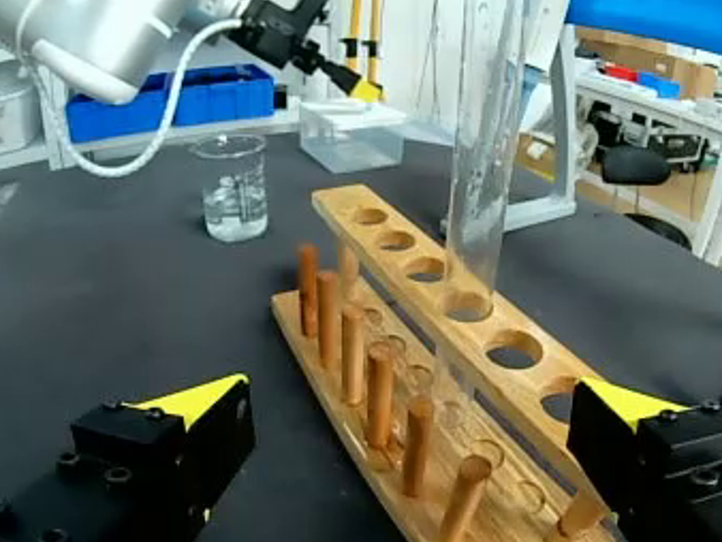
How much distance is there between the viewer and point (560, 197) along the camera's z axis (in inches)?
17.48

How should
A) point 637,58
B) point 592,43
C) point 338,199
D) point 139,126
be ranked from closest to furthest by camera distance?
1. point 338,199
2. point 139,126
3. point 637,58
4. point 592,43

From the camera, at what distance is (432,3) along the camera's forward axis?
7.493ft

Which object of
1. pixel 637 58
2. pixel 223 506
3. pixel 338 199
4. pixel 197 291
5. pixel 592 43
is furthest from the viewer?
pixel 592 43

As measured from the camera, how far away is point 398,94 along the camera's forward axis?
8.218ft

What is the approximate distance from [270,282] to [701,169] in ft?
13.743

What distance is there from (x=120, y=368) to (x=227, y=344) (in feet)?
0.245

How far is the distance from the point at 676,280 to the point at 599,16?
0.240 m

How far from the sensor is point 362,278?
32.4cm

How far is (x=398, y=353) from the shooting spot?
0.257 meters

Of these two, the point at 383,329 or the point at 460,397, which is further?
the point at 383,329

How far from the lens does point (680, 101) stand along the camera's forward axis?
149.3 centimetres

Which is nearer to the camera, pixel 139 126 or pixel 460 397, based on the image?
pixel 460 397

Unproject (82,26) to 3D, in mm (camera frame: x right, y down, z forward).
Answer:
(-241, -191, 281)

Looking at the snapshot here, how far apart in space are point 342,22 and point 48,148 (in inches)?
51.83

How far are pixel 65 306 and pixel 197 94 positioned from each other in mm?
1427

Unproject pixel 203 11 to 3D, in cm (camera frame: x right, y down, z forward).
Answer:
(-17.7, -27.0, 40.4)

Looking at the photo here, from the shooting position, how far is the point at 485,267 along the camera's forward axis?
0.166 metres

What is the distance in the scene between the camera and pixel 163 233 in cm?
40.6

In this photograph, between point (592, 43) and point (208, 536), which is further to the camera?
point (592, 43)

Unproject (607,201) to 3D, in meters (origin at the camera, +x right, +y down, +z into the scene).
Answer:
(1.473, -0.397, 2.391)

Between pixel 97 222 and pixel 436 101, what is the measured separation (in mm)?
2544

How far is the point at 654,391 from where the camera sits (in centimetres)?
23.1
